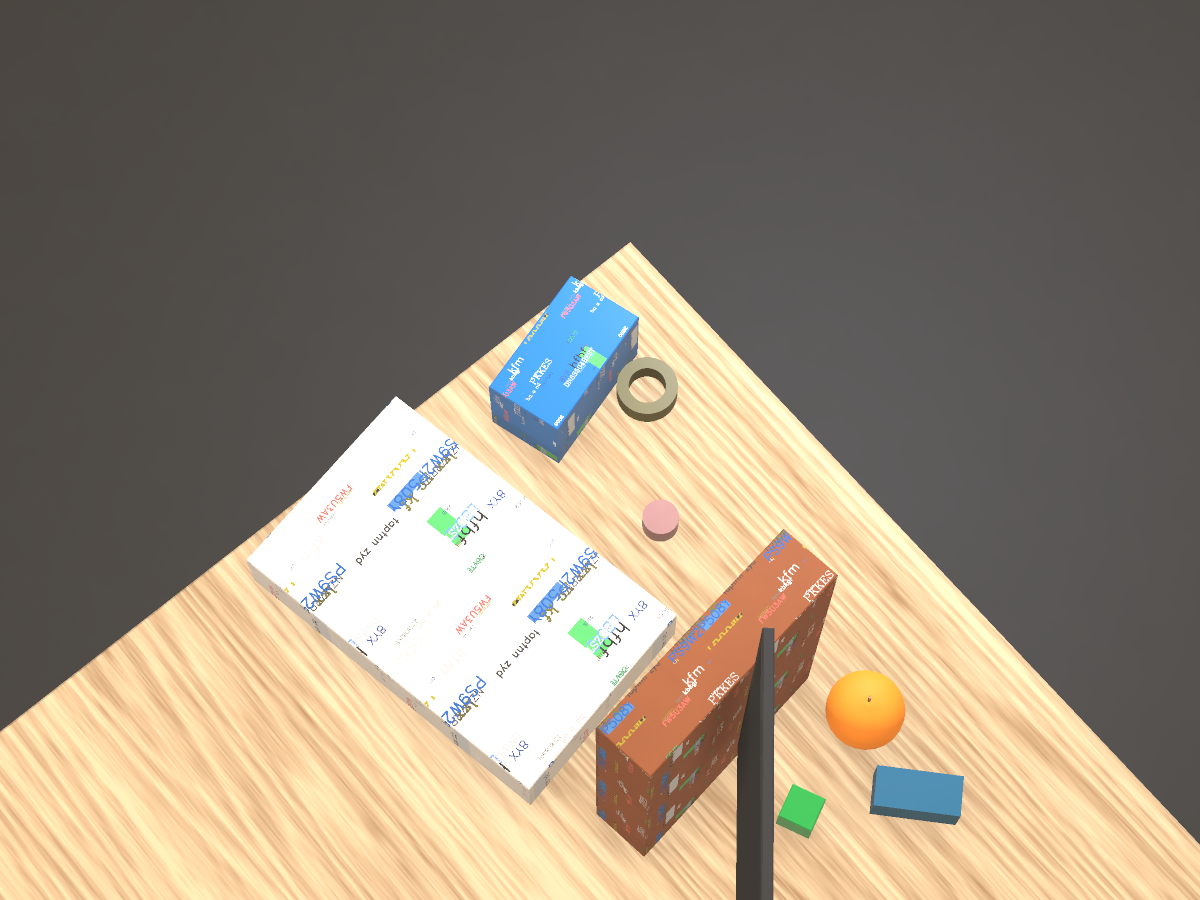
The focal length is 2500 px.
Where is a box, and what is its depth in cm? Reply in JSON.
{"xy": [463, 598], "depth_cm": 204.3}
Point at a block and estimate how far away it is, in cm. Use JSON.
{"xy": [916, 795], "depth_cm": 200.8}
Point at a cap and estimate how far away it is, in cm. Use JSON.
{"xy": [660, 520], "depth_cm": 210.2}
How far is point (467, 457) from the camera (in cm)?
208.6
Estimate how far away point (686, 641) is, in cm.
179.4
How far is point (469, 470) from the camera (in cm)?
208.2
